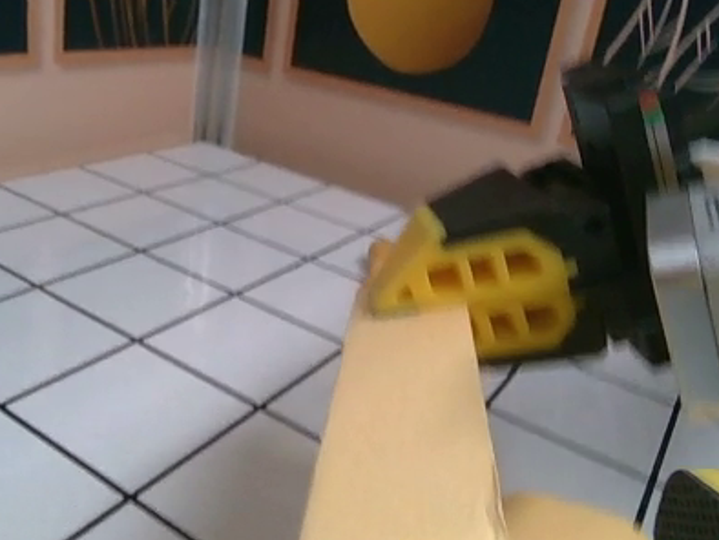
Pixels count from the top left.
Quick one: the spot at (393, 269) nearer the lens than the spot at (451, 391)? Return a boolean. Answer: False
I'd like the distance from the camera to the spot at (156, 238). No need to be exact. Spell it out. Answer: Sixty-one centimetres.
So how far away from us is the spot at (517, 230) in this picture? No need to be exact. Spell it out. Answer: Twenty-one centimetres.
What's the difference between how far the spot at (489, 15) is and how far the spot at (656, 103) is from the camera? No need to be exact. Spell it out. Answer: Fifty-five centimetres.
Q: distance between the spot at (517, 230) and the spot at (451, 391)? No need to be exact. Spell it out. Answer: Six centimetres.
Are the camera and the spot at (345, 515) separated by more than 30 centimetres? Return a boolean. Answer: False
What's the as-the-crow-flies distance from the spot at (156, 238) to the spot at (489, 15)? No need to be exact. Spell it out. Answer: Forty-one centimetres.
